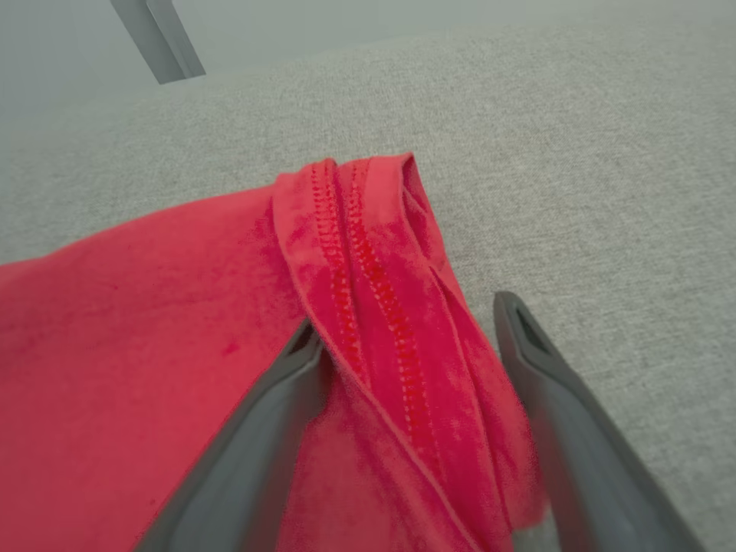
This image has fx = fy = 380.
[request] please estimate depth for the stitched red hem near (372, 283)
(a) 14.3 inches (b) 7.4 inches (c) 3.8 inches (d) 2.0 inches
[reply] c
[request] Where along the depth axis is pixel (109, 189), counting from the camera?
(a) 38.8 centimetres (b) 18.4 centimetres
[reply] b
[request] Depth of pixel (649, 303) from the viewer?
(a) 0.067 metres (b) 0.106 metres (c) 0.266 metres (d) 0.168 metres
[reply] b
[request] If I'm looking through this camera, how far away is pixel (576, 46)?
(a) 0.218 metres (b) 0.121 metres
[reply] a
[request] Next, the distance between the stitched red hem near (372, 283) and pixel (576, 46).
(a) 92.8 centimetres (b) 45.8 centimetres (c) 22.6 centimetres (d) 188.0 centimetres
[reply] c
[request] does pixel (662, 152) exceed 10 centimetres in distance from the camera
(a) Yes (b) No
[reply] a
